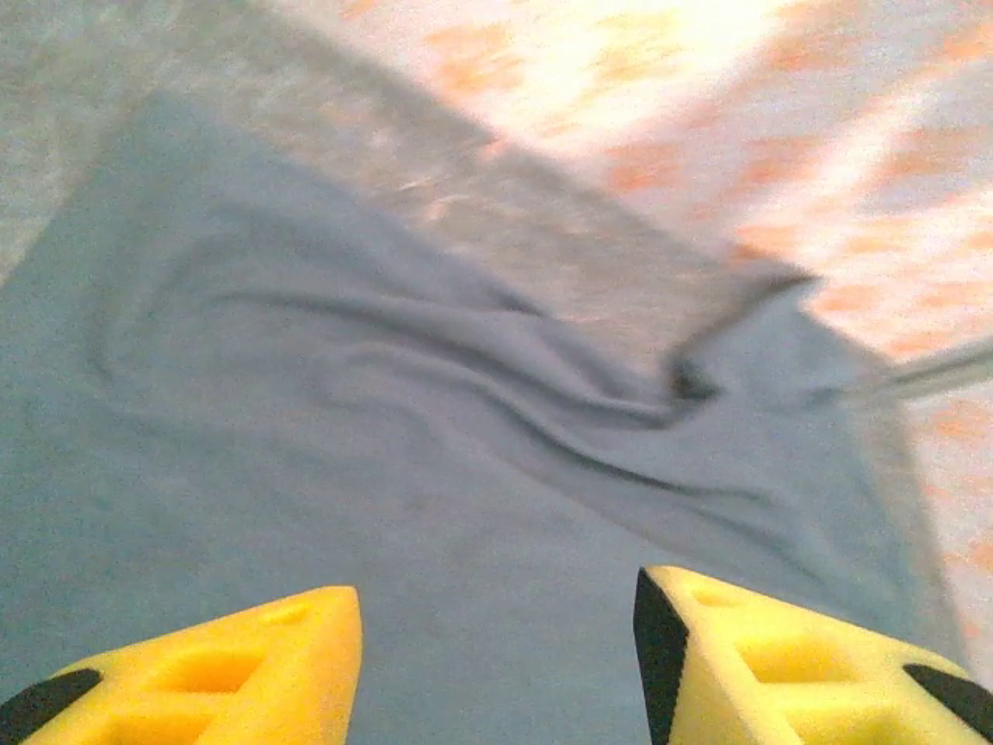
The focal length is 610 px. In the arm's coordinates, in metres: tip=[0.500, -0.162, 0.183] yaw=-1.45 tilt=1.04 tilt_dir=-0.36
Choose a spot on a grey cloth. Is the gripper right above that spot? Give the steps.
Grey cloth: pixel (270, 399)
Where the gripper would land: (212, 624)
Error right in the picture ≈ 0.008 m
Error up in the picture ≈ 0.088 m
Picture right, in the arm's axes = (cos(yaw), sin(yaw)) = (cos(-1.45), sin(-1.45)) = (0.121, -0.993)
Picture up, in the arm's axes = (-sin(yaw), cos(yaw)) = (0.993, 0.121)
Move = error right * picture right + error up * picture up = 0.008 * (0.121, -0.993) + 0.088 * (0.993, 0.121) = (0.088, 0.003) m
Goal = tip + move = (0.500, -0.162) + (0.088, 0.003) = (0.588, -0.159) m
Distance to move = sqrt(0.088^2 + 0.003^2) = 0.088 m
Lined up (within 0.02 m)? 0.088 >= 0.02, so no
